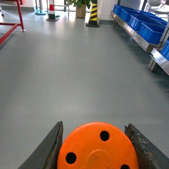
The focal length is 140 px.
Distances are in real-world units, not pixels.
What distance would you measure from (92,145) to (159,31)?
265.8cm

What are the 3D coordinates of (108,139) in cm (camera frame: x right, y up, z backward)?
(1.4, -3.1, -7.8)

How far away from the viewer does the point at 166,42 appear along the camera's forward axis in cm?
164.4

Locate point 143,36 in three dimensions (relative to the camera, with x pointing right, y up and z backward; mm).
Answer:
(864, 706, -2095)

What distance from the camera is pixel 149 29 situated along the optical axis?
1.965 metres

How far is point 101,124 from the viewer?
0.265ft

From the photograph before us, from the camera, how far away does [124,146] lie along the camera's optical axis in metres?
0.077

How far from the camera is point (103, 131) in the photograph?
0.258ft

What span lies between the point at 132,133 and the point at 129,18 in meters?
3.008

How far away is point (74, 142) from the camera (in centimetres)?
7.5

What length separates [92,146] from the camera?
0.076 meters

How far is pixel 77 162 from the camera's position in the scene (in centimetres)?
7.1

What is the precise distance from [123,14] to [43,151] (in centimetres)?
318.0

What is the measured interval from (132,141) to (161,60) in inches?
71.58
